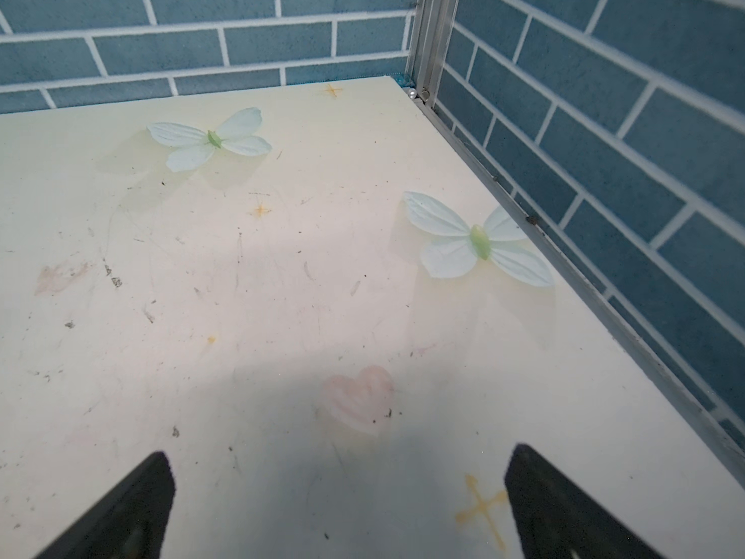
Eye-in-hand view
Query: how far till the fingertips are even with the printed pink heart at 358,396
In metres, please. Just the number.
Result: 0.067
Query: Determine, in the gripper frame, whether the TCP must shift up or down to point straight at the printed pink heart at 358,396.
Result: down
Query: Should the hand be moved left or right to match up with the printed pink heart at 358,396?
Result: right
